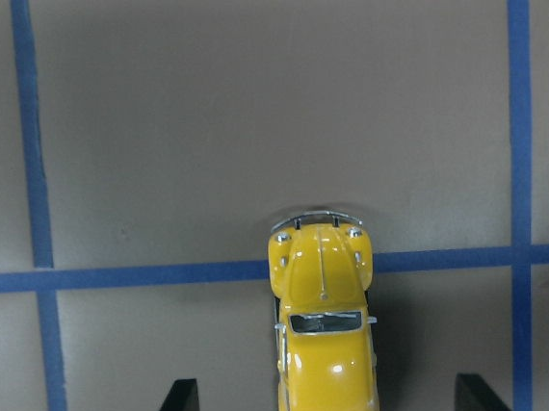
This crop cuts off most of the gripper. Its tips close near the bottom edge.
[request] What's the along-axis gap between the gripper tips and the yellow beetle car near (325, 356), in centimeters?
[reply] 2.8 cm.
